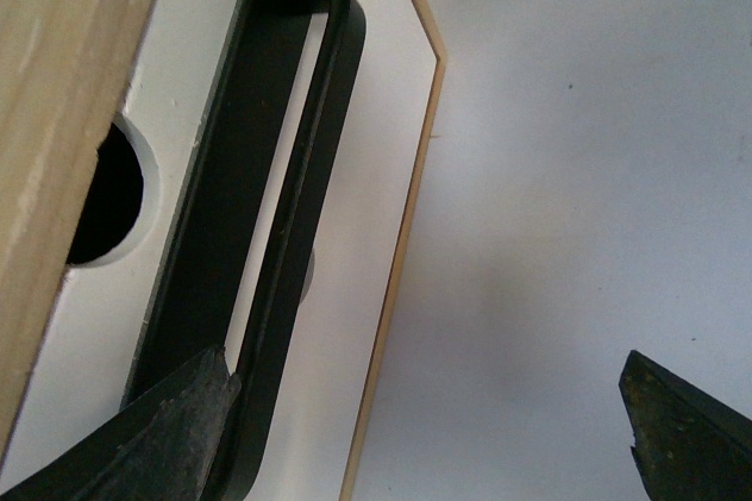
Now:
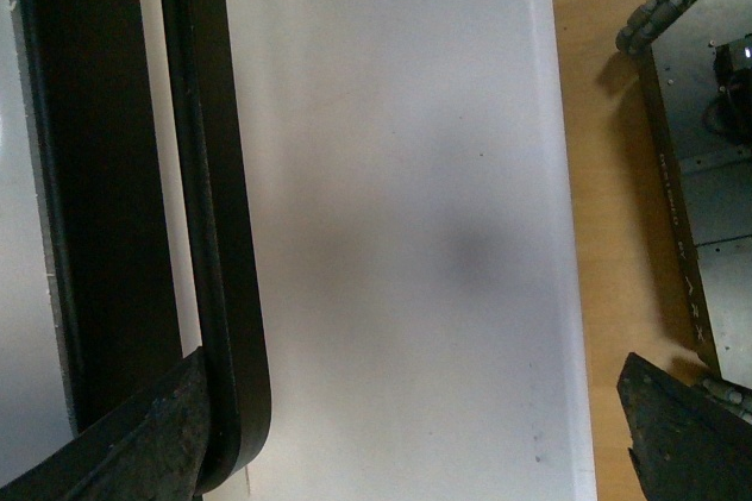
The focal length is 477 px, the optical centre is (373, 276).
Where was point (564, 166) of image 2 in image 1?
out of view
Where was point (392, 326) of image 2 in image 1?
[547, 474]
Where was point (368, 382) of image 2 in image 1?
out of view
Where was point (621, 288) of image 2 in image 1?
hidden
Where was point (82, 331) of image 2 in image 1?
moved
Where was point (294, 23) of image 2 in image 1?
[525, 151]
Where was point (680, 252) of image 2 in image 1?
out of view
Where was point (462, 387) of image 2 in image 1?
out of view
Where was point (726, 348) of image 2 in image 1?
out of view
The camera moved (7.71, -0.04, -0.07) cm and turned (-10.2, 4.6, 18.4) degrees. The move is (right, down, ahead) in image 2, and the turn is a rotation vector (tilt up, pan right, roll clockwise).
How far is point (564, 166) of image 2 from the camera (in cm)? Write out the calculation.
Same point in image 1: out of view, so can't triangulate
Depth ≈ 21.9 cm
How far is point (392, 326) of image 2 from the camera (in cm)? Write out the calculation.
Same point in image 1: (547, 474)
Lens distortion: small
Without the rotation = (547, 474) rotated by (10.2, -4.6, -18.4) degrees = (535, 324)
Shift in x = 535 - 392 = 143 px
Pixels from centre = 535 - 373 = 162 px
Depth = (focal length · move right - pixels from centre · move ahead) / shift = (477 · 7.71 - 162 · (-0.07)) / 143 = (3677.67 - (-11.34)) / 143 = 3689.01 / 143 = 25.8 cm
